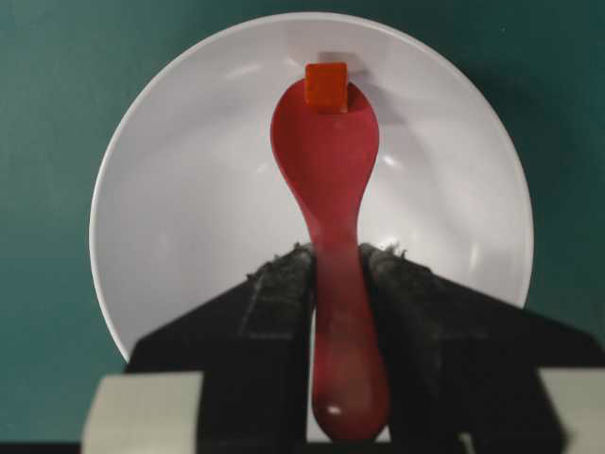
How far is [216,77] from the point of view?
22.1cm

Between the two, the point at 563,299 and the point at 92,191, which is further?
the point at 92,191

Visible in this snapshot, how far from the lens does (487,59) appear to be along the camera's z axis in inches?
10.03

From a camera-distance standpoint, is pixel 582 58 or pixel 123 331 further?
pixel 582 58

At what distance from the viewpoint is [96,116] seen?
28.5 centimetres

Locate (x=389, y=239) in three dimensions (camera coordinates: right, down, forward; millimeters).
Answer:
(37, 2, 249)

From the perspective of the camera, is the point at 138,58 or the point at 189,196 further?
the point at 138,58

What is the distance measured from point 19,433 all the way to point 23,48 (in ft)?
0.610

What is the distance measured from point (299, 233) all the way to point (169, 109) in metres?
0.074

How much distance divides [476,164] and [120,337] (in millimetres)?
137

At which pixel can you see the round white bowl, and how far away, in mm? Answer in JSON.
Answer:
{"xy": [171, 189], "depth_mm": 235}

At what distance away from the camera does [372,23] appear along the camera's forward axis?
0.199 metres

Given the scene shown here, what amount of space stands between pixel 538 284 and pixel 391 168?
0.079 meters

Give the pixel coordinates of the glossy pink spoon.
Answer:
[331, 189]

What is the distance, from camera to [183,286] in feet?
0.798

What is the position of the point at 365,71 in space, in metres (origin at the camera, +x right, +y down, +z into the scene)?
(0.024, -0.058, 0.218)

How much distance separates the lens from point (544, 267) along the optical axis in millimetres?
256

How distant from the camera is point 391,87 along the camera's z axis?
0.218m

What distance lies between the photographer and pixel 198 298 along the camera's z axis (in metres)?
0.246
